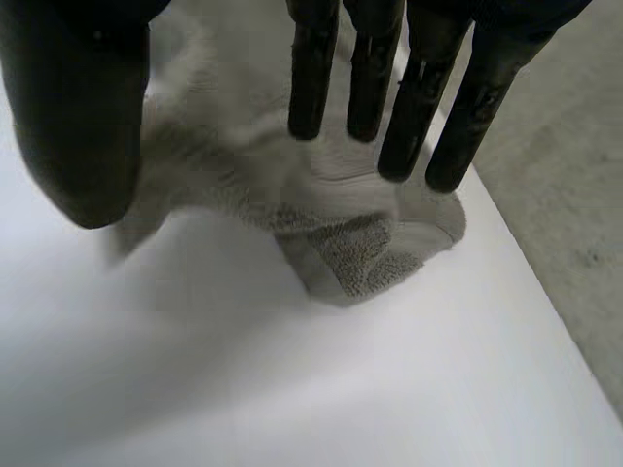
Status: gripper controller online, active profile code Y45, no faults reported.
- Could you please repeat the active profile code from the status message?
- The active profile code is Y45.
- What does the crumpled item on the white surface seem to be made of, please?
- It seems to be made of soft, fuzzy fabric, like a towel.
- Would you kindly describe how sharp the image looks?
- Somewhat soft and grainy.
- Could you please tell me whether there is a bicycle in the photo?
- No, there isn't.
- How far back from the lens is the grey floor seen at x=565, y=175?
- roughly 55.1 cm
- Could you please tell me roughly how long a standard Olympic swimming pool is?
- 50 metres.
